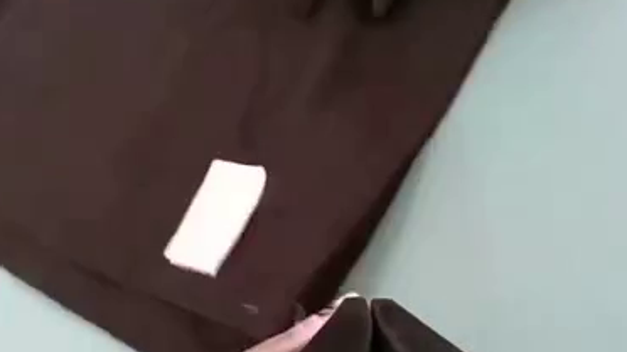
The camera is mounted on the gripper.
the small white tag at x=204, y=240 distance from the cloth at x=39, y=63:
12.7 centimetres.
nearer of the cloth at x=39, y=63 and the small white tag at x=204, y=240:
The small white tag.
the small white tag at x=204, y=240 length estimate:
4.1 centimetres.
